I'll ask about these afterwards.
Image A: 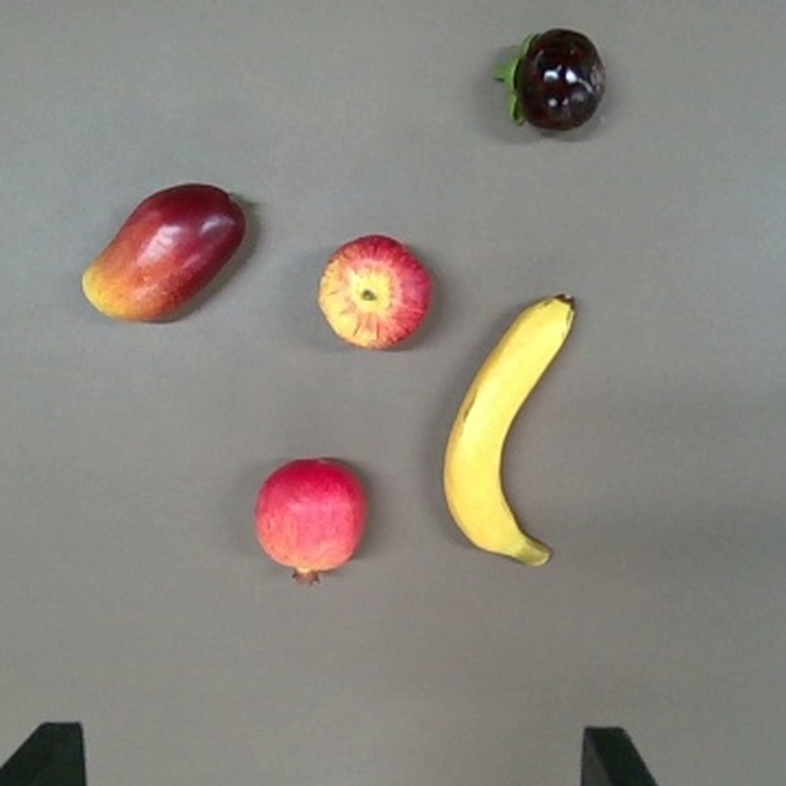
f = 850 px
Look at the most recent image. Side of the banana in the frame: right.
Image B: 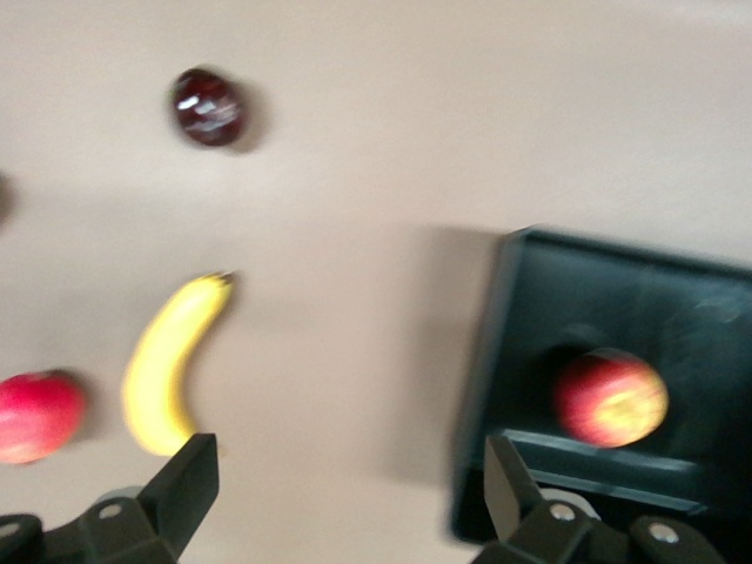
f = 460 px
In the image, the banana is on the left.
